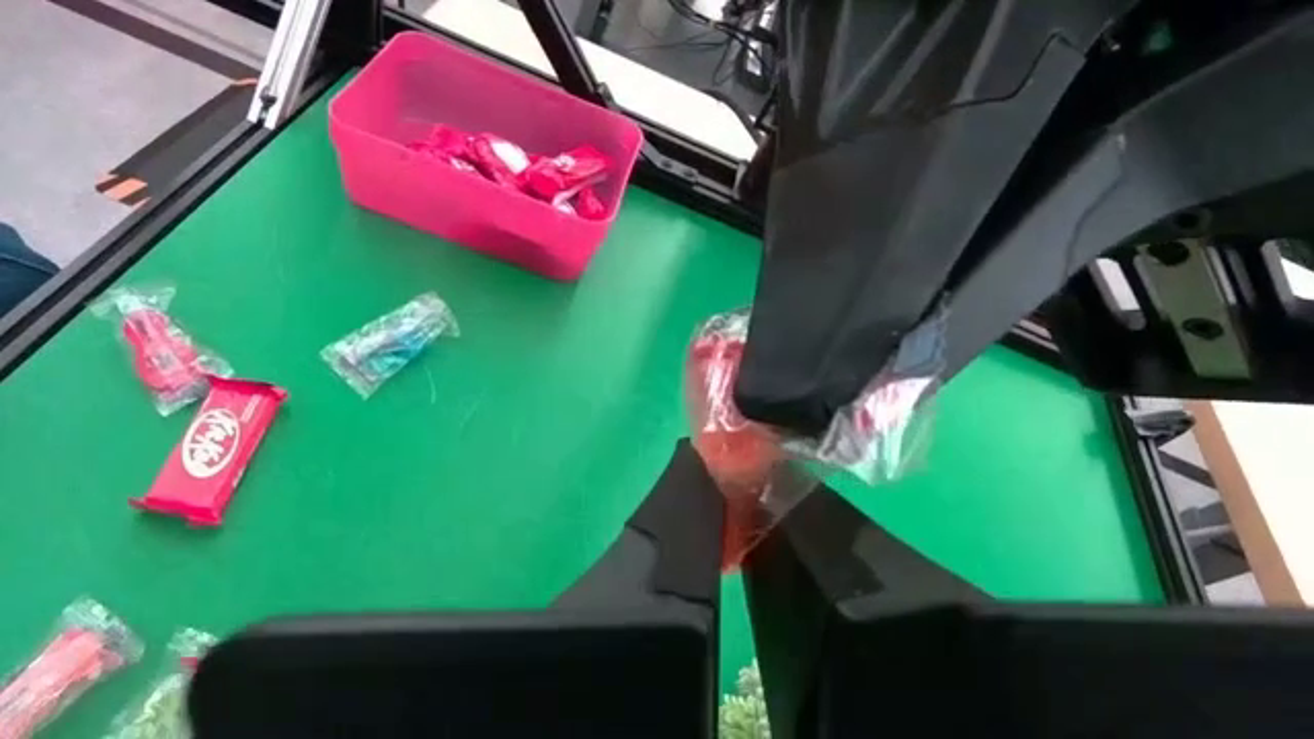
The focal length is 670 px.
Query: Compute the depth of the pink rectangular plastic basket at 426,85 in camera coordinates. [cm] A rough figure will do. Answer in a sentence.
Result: The camera sees the pink rectangular plastic basket at 426,85 at a depth of 51 centimetres.
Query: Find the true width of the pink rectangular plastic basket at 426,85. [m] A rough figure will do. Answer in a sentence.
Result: The real-world width of the pink rectangular plastic basket at 426,85 is close to 0.19 metres.
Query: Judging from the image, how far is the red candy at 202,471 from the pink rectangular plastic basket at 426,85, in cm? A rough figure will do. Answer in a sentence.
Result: Measured in 3D, the distance from the red candy at 202,471 to the pink rectangular plastic basket at 426,85 is 34 centimetres.
